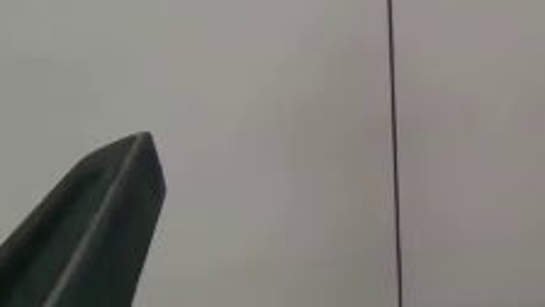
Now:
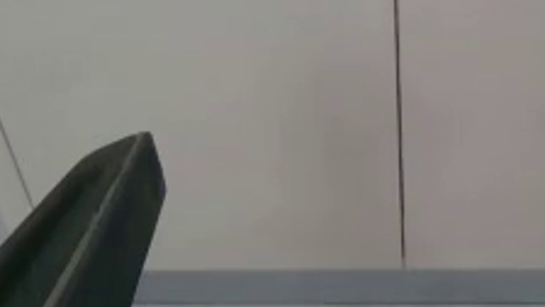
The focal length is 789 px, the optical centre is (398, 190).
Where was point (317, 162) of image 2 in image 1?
[303, 237]
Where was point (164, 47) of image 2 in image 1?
[125, 114]
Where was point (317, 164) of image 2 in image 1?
[303, 239]
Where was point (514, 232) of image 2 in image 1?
out of view
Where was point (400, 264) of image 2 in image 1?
out of view
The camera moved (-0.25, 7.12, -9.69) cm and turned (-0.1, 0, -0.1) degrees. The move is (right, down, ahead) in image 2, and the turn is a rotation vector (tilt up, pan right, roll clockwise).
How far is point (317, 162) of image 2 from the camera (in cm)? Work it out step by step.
Match in image 1: (303, 237)
Lens distortion: small
Corrected for the turn = (303, 237) rotated by (0.1, 0, 0.1) degrees = (303, 235)
Shift in y = 235 − 162 = 73 px
Pixels from centre = 235 − 190 = 45 px
Depth = (focal length × move down − pixels from centre × move ahead) / shift = (789 × 7.12 − 45 × (-9.69)) / 73 = (5617.68 − (-436.05)) / 73 = 6053.73 / 73 = 82.9 cm
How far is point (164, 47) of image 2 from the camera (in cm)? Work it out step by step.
Match in image 1: (125, 114)
Lens distortion: small
Corrected for the turn = (125, 114) rotated by (0.1, 0, 0.1) degrees = (125, 112)
Shift in y = 112 − 47 = 65 px
Pixels from centre = 112 − 190 = -78 px
Depth = (focal length × move down − pixels from centre × move ahead) / shift = (789 × 7.12 − (-78) × (-9.69)) / 65 = (5617.68 − 755.82) / 65 = 4861.86 / 65 = 74.8 cm
